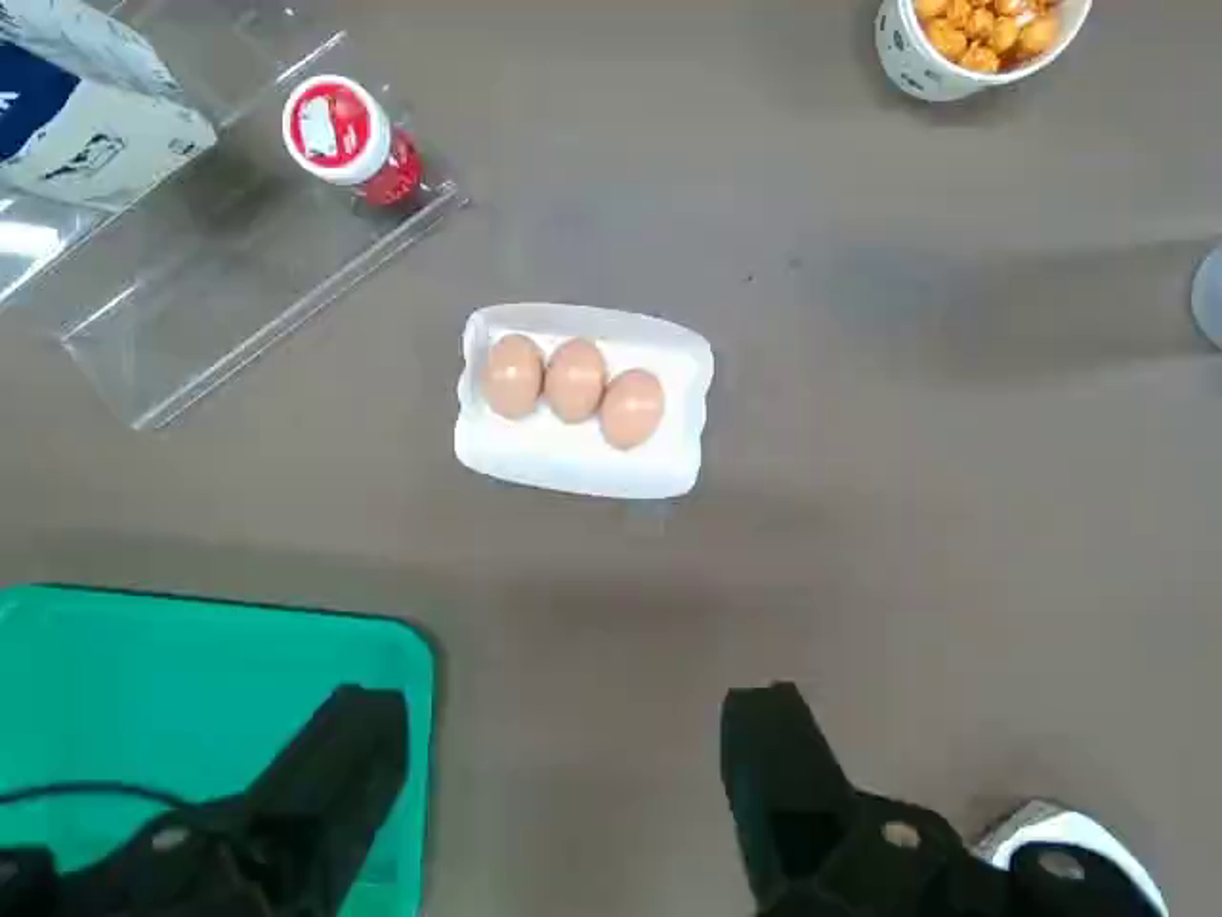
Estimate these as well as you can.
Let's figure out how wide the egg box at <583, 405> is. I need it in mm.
About 175 millimetres.
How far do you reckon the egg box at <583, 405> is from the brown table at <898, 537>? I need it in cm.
About 25.9 centimetres.
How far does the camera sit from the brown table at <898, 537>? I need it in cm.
About 55.8 centimetres.
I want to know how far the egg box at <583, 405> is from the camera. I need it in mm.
About 510 millimetres.
